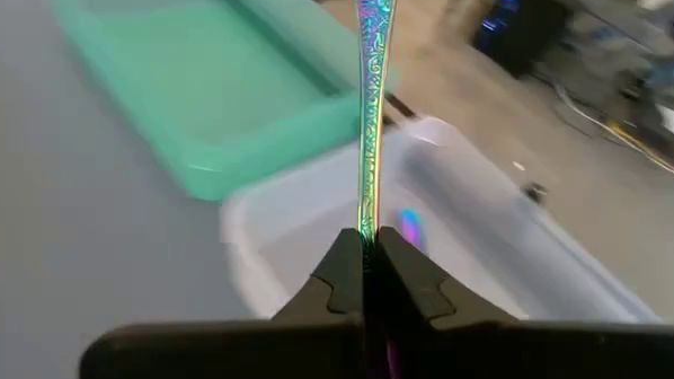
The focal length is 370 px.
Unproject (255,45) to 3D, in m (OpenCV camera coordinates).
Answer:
(-0.086, -0.151, 0.382)

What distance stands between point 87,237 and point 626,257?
2.070 meters

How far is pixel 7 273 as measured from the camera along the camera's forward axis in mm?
191

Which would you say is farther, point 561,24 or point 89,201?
point 561,24

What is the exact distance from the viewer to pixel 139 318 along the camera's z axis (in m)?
0.197

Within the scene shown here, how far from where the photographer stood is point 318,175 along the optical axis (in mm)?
242

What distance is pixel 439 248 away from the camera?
0.923 ft

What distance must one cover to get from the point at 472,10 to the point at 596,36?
34.53 inches

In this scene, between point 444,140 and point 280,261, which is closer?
point 280,261

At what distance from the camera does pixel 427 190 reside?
11.96 inches

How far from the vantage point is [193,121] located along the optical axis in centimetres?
29.3

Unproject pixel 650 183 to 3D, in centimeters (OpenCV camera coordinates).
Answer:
(182.1, -3.6, 213.5)

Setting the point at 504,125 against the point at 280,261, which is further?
the point at 504,125

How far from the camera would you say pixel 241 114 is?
1.028 feet

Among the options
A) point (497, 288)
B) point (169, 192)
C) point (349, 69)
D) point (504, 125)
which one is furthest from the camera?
point (504, 125)

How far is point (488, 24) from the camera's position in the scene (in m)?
2.428

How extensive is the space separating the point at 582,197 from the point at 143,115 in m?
2.095

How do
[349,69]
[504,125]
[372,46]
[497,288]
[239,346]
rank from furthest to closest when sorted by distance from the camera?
[504,125] > [349,69] > [497,288] > [372,46] > [239,346]

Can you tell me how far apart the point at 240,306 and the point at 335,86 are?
0.231 meters

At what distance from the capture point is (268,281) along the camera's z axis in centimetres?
21.5

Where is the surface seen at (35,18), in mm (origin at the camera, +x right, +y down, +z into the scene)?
(-266, -151, 313)

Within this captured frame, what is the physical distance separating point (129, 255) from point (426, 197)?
22.0cm

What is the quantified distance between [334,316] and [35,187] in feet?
0.827
